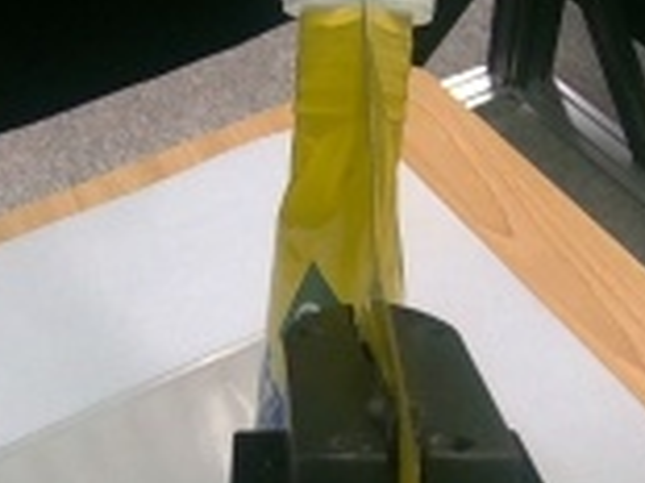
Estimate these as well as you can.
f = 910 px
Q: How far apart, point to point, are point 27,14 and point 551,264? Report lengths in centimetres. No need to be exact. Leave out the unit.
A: 96
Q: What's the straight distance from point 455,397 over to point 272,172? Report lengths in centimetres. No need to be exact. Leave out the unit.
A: 37
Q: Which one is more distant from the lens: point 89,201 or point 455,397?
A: point 89,201
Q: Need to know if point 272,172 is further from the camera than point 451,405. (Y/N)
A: Y.
